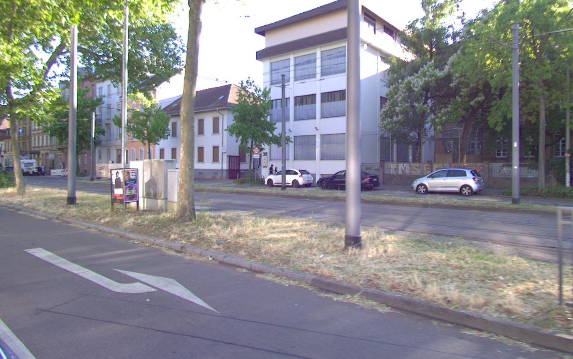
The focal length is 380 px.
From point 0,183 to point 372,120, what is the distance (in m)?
27.3

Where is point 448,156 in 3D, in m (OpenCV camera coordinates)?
(16.77, -2.31, 38.83)

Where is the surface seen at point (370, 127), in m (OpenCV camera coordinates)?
(7.54, -4.54, 33.92)

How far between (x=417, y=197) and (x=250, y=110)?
19092 mm

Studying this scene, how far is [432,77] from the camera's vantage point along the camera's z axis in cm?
2539

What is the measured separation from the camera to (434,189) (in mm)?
22558

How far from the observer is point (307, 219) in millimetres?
11688

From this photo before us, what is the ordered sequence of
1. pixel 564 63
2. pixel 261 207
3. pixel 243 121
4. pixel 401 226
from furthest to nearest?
pixel 243 121, pixel 564 63, pixel 261 207, pixel 401 226

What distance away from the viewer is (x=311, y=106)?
116 ft

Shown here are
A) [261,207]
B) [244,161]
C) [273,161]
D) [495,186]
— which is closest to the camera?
[261,207]

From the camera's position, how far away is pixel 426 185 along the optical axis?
74.7ft

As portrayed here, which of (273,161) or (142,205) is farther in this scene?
(273,161)

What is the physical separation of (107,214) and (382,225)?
7.56 m

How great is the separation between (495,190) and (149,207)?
22.6m

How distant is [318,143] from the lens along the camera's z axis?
34479 mm

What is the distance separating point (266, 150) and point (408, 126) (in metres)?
14.5

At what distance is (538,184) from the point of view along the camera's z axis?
23579 millimetres

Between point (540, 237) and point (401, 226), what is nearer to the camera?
point (540, 237)

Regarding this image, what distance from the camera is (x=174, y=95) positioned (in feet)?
179

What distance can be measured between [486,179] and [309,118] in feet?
53.2

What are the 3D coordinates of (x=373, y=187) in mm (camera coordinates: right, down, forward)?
(5867, 535, 25573)

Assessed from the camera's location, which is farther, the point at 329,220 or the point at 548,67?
the point at 548,67

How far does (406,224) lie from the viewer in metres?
10.7
